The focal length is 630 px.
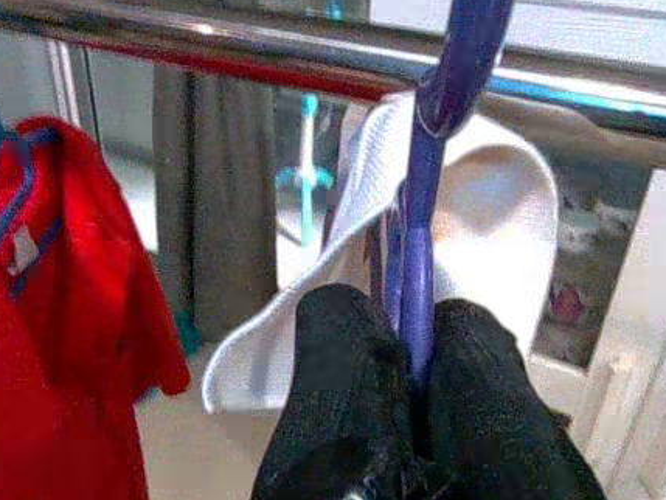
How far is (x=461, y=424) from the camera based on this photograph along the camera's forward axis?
0.069 meters

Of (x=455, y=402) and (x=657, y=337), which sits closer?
(x=455, y=402)

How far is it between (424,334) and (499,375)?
0.013m

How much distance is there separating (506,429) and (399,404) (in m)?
0.012

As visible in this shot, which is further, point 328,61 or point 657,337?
point 657,337

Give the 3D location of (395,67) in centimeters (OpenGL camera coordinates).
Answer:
(1.7, 5.0, -17.0)

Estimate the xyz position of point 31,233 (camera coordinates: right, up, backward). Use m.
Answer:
(-0.166, 0.009, -0.349)

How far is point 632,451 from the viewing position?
601 millimetres

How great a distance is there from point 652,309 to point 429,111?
0.537m

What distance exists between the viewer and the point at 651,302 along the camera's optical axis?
1.770 ft

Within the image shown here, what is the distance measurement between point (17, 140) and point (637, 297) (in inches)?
19.35

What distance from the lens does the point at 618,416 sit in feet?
1.950

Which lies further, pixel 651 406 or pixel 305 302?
pixel 651 406

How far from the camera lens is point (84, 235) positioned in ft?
1.219

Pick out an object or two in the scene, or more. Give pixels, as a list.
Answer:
- purple plastic hanger [452,97]

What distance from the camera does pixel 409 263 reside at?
8.8 centimetres

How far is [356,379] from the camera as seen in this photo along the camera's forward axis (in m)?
0.071

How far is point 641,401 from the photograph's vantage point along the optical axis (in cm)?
57.9
